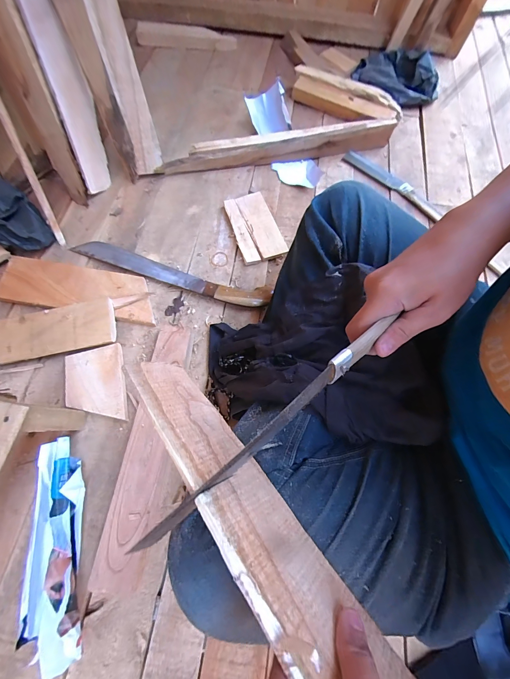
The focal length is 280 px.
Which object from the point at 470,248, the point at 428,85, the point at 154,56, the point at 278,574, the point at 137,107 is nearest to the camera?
the point at 278,574

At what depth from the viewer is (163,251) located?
61.6 cm

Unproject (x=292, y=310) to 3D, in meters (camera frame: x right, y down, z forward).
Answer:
(0.055, -0.042, 0.406)

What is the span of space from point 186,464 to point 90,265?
0.548 m

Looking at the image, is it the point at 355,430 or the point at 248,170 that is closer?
the point at 355,430

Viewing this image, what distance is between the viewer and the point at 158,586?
1.295 ft

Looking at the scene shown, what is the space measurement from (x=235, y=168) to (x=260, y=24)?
2.423 feet

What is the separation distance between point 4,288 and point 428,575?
0.765 m

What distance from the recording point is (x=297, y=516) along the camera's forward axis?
0.780ft

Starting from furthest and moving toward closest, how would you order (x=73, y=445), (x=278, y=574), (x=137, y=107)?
(x=137, y=107) > (x=73, y=445) > (x=278, y=574)

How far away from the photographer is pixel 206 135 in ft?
2.644

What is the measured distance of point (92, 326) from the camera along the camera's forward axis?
0.508 meters

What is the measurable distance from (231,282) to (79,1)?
0.558 m

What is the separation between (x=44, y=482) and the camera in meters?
0.419

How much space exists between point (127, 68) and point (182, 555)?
856 millimetres

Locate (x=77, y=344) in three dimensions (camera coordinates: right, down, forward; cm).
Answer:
(-31.4, 1.0, 49.9)

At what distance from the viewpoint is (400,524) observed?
0.842 feet

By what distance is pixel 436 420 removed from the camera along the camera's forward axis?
0.294 metres

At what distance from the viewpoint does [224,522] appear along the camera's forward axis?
0.191 m

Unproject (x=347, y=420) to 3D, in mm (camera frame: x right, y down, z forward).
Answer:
(97, 85, 294)

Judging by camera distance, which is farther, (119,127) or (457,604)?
(119,127)

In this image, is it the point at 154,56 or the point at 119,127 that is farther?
the point at 154,56

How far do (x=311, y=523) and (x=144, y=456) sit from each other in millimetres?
292
